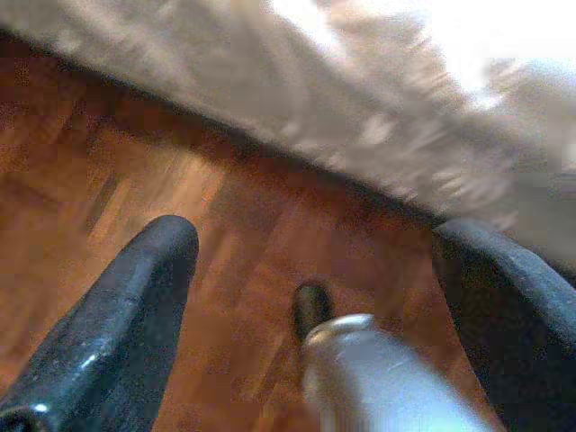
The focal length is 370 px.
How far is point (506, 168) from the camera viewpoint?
0.241 meters

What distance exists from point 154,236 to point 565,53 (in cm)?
21.7

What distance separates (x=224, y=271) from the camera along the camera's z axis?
64.9 cm

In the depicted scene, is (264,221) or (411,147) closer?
(411,147)

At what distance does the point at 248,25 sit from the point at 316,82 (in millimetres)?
55

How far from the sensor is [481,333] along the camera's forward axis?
79 mm

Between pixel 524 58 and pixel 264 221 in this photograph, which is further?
pixel 264 221

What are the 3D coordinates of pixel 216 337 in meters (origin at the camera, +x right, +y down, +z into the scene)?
(-0.123, 0.221, 0.637)

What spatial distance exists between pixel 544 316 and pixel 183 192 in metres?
0.637

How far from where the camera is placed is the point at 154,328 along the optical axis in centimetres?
6.9

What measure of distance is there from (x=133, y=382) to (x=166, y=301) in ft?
0.057

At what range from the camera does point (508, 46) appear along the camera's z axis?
0.187 metres

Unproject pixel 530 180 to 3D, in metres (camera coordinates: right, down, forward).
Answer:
(0.165, -0.022, 0.241)

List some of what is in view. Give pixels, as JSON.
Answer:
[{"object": "wooden floor", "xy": [108, 180]}]

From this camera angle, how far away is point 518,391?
2.63 inches

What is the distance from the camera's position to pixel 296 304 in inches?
25.02

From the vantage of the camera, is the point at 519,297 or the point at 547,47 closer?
the point at 519,297

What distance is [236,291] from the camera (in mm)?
646
